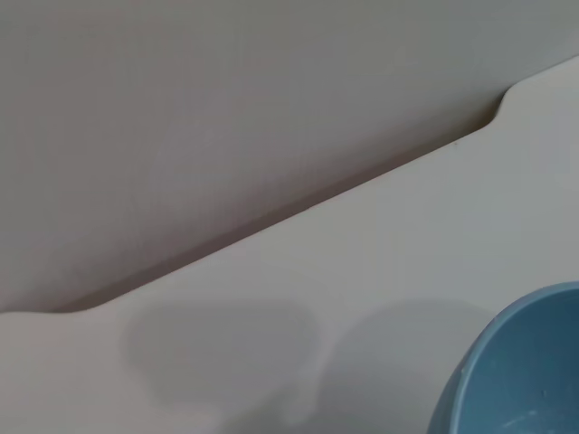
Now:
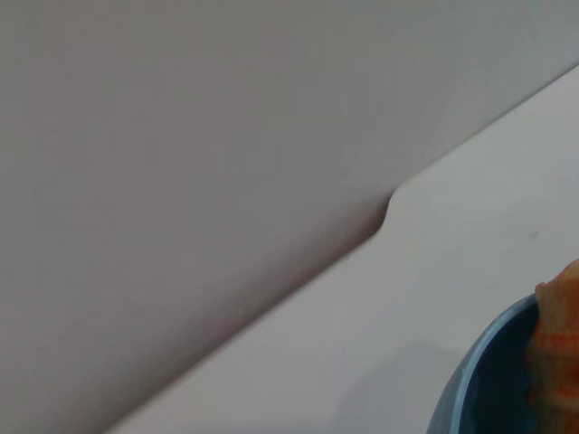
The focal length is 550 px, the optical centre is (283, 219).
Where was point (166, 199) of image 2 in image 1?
[333, 20]
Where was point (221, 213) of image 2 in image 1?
[369, 52]
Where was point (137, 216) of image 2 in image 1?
[304, 32]
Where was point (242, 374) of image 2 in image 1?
[344, 217]
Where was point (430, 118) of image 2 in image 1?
out of view
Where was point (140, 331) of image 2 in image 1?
[264, 154]
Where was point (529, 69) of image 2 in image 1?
out of view
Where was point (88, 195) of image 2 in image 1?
out of view
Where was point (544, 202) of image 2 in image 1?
out of view
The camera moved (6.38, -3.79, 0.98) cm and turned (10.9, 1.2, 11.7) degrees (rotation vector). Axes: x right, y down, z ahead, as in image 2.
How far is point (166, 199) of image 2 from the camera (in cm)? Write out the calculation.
Match in image 1: (333, 20)
Lens distortion: small
Corrected for the turn = (333, 20) rotated by (-10.9, -1.2, -11.7) degrees = (290, 127)
Disparity in x = 290 - 166 = 124 px
Pixels from centre = 290 - 283 = 7 px
Depth = (focal length · move right - pixels from centre · move ahead) / disparity = (550 · 6.38 - 7 · 0.98) / 124 = (3509 - 6.86) / 124 = 3502.14 / 124 = 28.2 cm
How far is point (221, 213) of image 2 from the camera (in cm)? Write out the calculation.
Match in image 1: (369, 52)
Lens distortion: small
Corrected for the turn = (369, 52) rotated by (-10.9, -1.2, -11.7) degrees = (330, 149)
Disparity in x = 330 - 221 = 109 px
Pixels from centre = 330 - 283 = 47 px
Depth = (focal length · move right - pixels from centre · move ahead) / disparity = (550 · 6.38 - 47 · 0.98) / 109 = (3509 - 46.06) / 109 = 3462.94 / 109 = 31.8 cm
